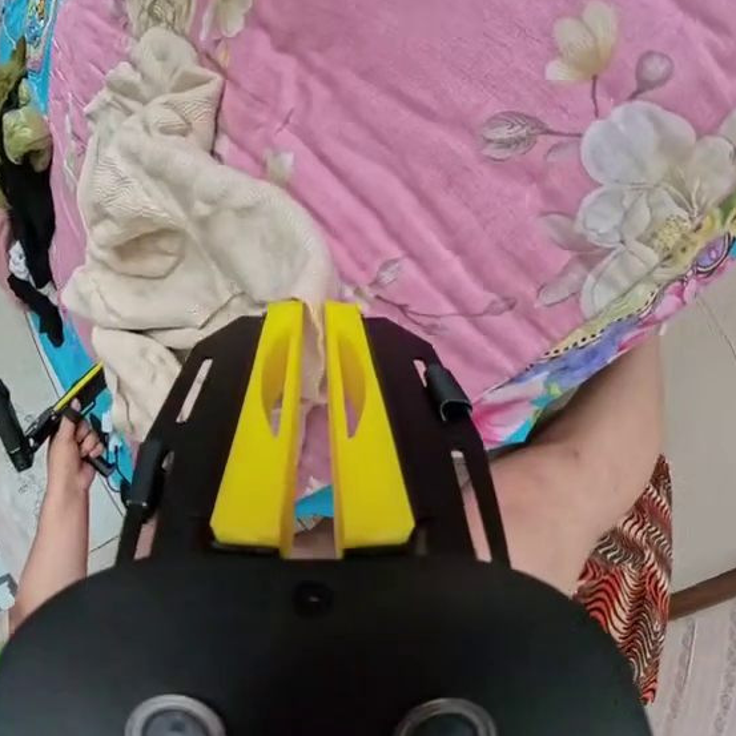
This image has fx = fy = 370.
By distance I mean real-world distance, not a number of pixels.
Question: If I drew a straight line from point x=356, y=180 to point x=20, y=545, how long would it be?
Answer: Roughly 125.9 centimetres.

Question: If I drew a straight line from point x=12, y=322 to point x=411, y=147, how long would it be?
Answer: Roughly 140.5 centimetres.

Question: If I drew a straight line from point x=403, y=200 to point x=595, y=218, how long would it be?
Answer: Roughly 8.8 centimetres.

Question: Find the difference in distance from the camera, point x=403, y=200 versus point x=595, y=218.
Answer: Roughly 3.6 centimetres.

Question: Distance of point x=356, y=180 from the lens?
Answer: Roughly 17.6 centimetres.

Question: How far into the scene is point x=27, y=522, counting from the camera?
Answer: Roughly 73.9 centimetres.

